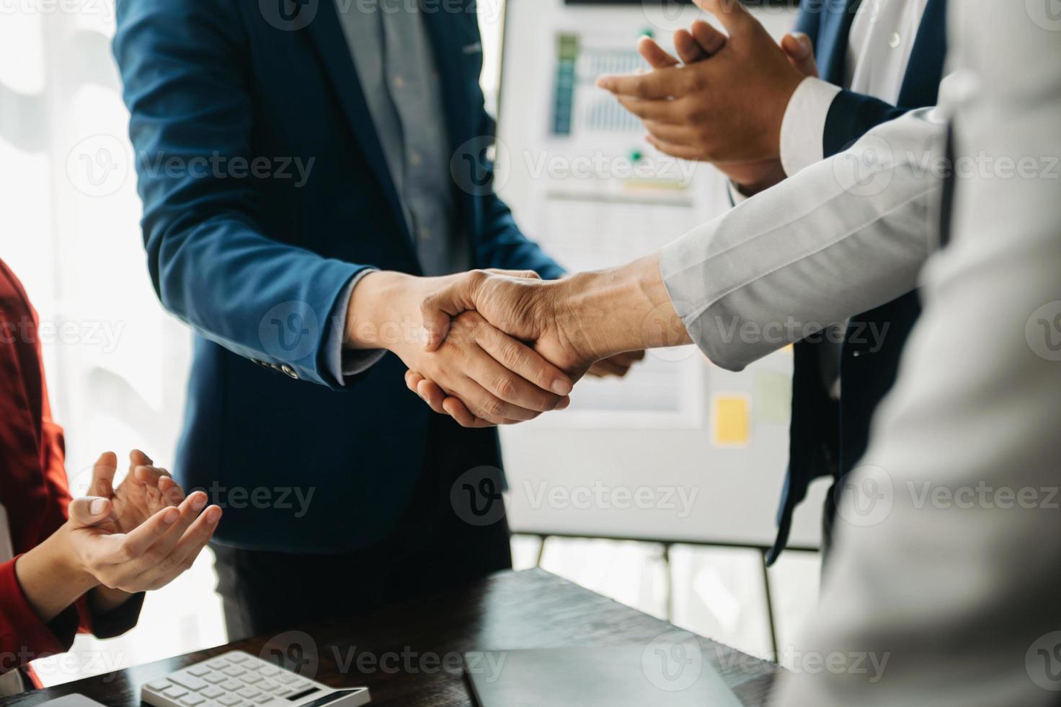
how long the white shirt cuff seen at (342,353) is? In cm, please. Tell me briefly.
It's about 10.4cm long.

Which one is farther, camera-wise: the laptop seen at (598,677) or the white shirt cuff seen at (342,353)? Tell me briefly.
The white shirt cuff sits farther back.

Edge to edge, how wide is the white shirt sleeve seen at (813,247)? In cm, please. Tell me briefly.
Something like 12.9cm.

Next, the distance between the blue blazer sleeve seen at (854,119) and the laptop seen at (598,677). In cm, please. Tell me briefly.
I get 56.6cm.

